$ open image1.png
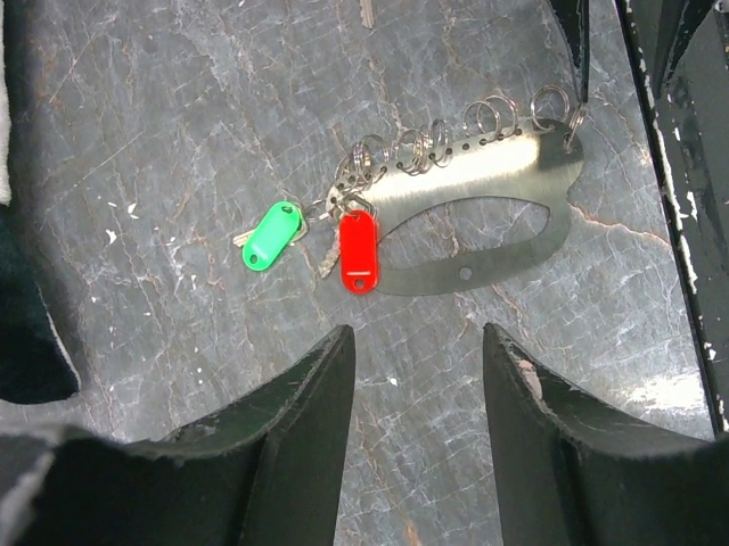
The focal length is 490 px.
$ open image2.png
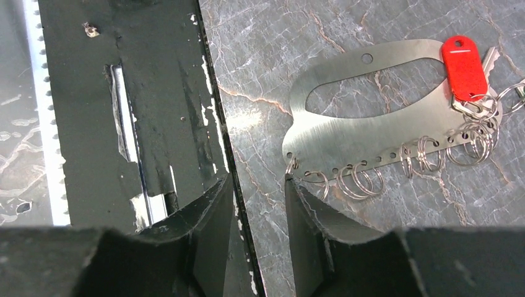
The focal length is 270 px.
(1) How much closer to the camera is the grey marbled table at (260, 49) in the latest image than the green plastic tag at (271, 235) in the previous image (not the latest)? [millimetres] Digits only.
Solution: 110
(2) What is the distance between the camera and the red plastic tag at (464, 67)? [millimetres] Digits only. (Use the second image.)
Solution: 179
